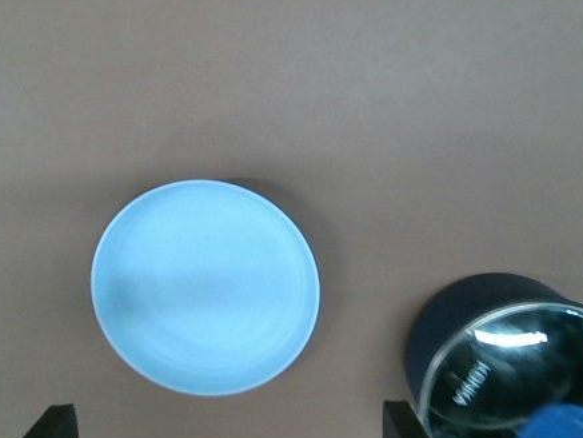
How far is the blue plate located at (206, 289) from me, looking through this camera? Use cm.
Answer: 46
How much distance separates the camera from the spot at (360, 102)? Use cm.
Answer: 44
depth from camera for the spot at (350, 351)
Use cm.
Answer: 48
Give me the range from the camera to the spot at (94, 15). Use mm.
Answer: 424
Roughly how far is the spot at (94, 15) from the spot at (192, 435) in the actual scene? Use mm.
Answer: 396
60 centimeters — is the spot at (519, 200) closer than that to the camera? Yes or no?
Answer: Yes
